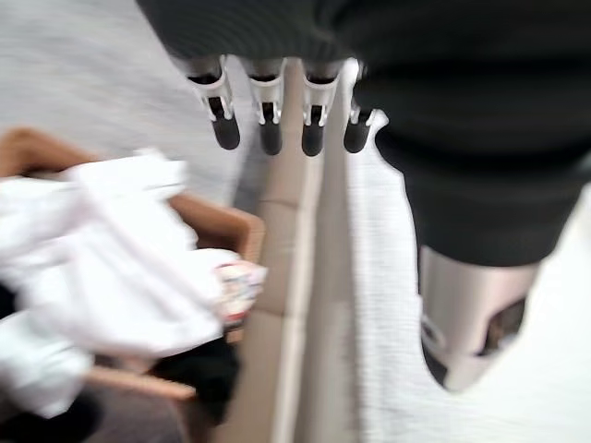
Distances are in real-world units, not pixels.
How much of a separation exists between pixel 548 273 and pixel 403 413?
0.445 meters

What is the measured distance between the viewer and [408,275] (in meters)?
0.443

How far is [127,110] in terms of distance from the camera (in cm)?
76.5

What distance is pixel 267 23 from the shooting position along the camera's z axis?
0.061 meters

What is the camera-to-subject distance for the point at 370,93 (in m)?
0.064

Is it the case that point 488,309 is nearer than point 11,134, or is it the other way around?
point 488,309

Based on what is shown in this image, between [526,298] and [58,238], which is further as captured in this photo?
[58,238]

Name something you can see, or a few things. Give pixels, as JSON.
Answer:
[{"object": "white garment", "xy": [112, 278]}]

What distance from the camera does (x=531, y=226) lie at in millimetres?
63

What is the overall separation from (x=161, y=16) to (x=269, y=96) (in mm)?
83

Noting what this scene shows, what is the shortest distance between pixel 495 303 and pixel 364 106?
0.062 metres

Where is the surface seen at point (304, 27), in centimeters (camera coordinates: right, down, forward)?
(0.0, -4.5, 6.1)

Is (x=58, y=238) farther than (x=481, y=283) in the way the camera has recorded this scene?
Yes

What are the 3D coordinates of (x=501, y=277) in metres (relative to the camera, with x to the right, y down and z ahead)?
(0.049, 0.010, 0.072)

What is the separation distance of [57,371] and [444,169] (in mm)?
401

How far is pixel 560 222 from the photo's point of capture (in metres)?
0.063

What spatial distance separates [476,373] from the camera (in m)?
0.095

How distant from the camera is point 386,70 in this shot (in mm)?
60
